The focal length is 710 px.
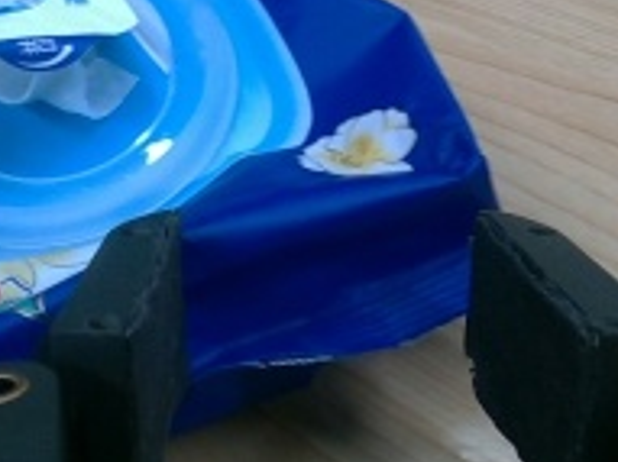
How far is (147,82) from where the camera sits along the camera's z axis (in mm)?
144

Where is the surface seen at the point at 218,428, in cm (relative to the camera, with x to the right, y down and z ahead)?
(-1.9, 4.0, 14.2)

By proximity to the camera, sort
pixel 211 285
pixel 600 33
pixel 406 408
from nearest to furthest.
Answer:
1. pixel 211 285
2. pixel 406 408
3. pixel 600 33

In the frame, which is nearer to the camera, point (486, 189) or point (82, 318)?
point (82, 318)

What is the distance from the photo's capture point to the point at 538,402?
0.081 meters

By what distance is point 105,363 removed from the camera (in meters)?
0.069

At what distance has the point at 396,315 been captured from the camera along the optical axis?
0.114m

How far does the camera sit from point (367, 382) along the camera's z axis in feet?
0.476

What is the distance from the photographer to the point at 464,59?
0.197 m

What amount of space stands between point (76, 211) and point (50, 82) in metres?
0.037

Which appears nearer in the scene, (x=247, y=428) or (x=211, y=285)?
(x=211, y=285)

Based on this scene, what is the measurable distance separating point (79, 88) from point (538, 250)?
3.93 inches

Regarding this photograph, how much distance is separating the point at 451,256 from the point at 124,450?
0.069 m

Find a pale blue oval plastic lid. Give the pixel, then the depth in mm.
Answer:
[72, 69], 144 mm

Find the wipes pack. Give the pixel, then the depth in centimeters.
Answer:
(121,159), 13.4 centimeters

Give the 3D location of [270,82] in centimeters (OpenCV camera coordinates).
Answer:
(-0.8, -2.9, 13.8)

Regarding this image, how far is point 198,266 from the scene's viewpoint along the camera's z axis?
10.2cm

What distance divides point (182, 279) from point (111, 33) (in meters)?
0.073

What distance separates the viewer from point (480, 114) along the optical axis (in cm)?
18.4
